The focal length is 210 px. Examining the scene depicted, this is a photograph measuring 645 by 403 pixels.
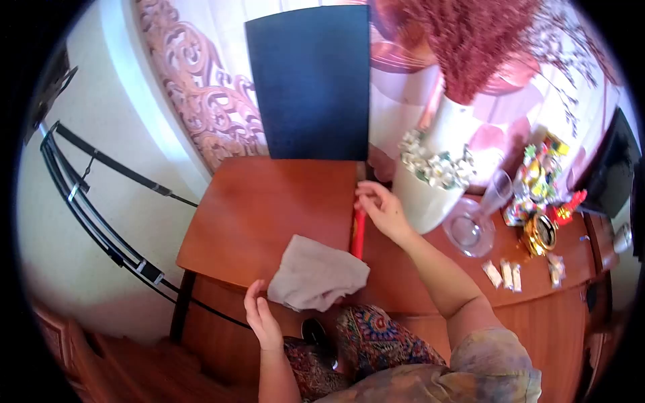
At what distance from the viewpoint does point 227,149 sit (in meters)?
0.751

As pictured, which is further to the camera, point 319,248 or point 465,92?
point 319,248

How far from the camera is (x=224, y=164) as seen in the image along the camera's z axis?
64.0 centimetres

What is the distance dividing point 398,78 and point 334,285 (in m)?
0.533

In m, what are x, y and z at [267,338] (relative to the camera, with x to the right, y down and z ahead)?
(-0.114, 0.224, 0.294)

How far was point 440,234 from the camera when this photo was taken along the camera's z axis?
0.574 metres

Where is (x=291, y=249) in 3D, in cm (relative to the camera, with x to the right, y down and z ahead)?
(-9.0, 8.7, 43.5)

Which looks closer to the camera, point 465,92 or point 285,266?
point 465,92

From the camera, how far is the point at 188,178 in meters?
0.765

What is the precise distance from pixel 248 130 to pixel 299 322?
0.745m

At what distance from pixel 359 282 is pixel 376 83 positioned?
505 mm

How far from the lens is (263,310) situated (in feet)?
1.013

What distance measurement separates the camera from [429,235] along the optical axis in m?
0.579

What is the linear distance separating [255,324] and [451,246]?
573mm

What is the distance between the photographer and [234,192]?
0.591 metres

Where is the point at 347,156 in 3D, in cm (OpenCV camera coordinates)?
(4.1, -16.0, 61.5)

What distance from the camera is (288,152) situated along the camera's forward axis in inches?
23.83

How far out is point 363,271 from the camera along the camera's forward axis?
41.7cm

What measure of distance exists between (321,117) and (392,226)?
13.37 inches

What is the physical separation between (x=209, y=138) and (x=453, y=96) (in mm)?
848
